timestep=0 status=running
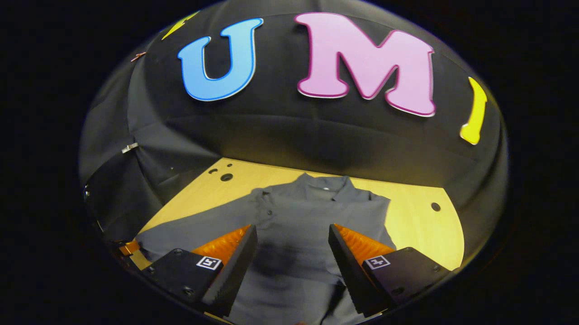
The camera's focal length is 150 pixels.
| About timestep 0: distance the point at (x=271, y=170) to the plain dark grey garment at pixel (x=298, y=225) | 29.4 cm |
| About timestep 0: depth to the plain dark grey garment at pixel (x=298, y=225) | 33.3 cm |
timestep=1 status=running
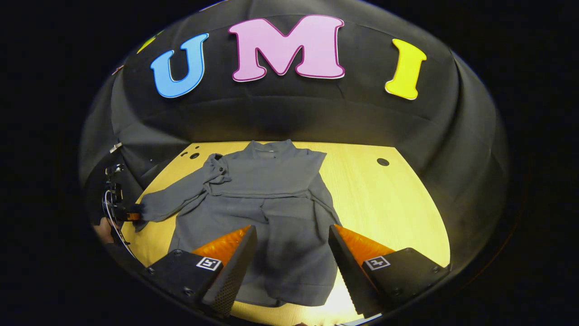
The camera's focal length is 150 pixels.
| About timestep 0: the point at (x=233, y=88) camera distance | 31.9 cm |
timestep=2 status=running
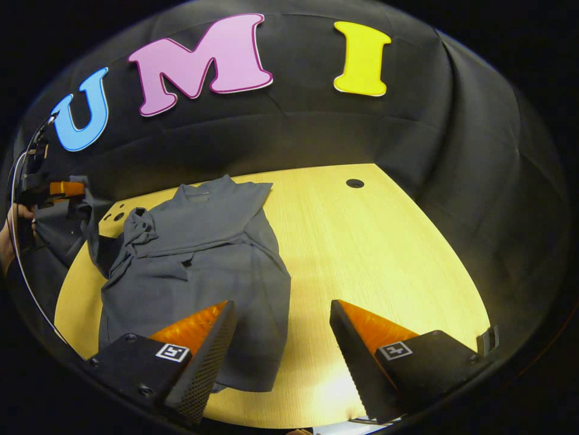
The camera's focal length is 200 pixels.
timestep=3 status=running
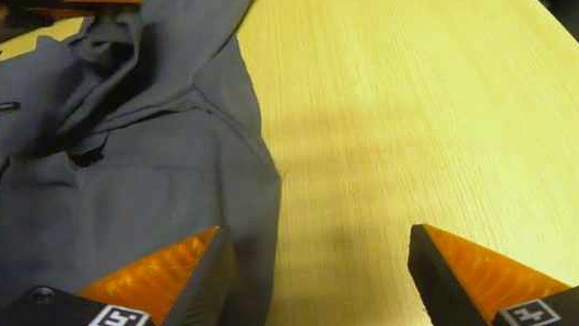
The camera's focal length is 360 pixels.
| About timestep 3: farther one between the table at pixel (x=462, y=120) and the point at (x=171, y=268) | The table at pixel (x=462, y=120) |
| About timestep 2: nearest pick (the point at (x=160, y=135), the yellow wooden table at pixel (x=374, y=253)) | The yellow wooden table at pixel (x=374, y=253) |
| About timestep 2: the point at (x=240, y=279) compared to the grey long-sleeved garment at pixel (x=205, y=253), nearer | The point at (x=240, y=279) |
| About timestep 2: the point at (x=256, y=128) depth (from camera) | 47.6 cm |
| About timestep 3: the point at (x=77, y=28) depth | 53.5 cm |
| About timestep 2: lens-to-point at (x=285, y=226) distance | 41.9 cm |
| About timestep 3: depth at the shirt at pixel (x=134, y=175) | 28.9 cm |
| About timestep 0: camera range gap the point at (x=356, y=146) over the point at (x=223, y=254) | 31.4 cm |
